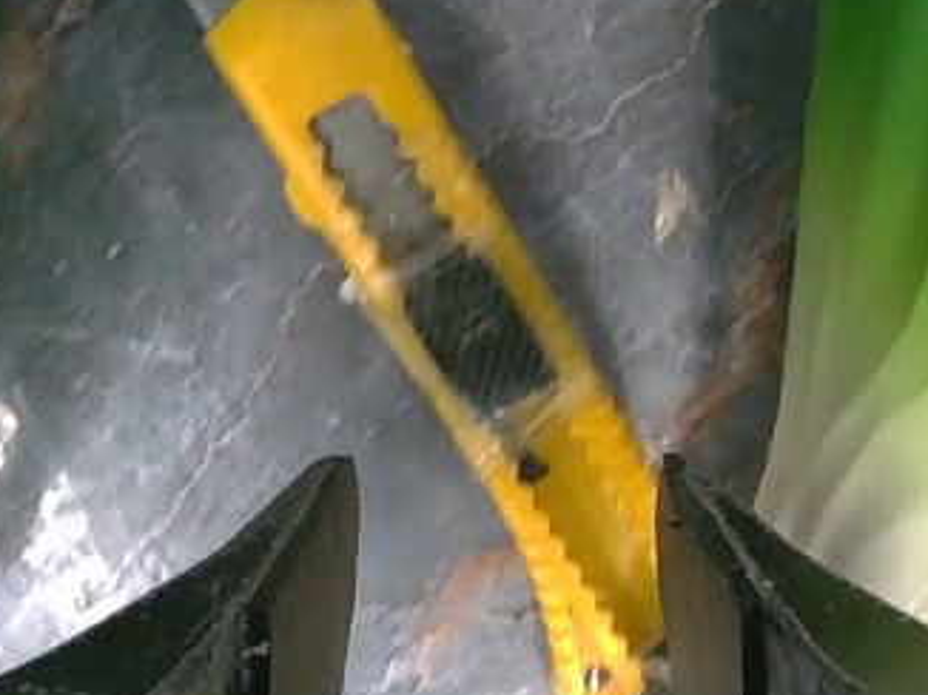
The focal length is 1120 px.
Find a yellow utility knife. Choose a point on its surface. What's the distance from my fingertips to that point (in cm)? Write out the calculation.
Where the fingertips would meet: pixel (504, 488), depth ≈ 14.9 cm
Yellow utility knife: pixel (314, 64), depth ≈ 14.8 cm
Forward = object depth - fingertip depth = 14.8 - 14.9 = -0.1 cm
Right of the fingertips ≈ -2.5 cm
Down from the fingertips ≈ -5.6 cm
Total distance = √(forward² + right² + down²) = √((-0.1)² + (-2.5)² + (-5.6)²) = 6.1 cm
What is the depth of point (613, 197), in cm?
16.6
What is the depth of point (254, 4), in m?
0.146
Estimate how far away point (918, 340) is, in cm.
12.2
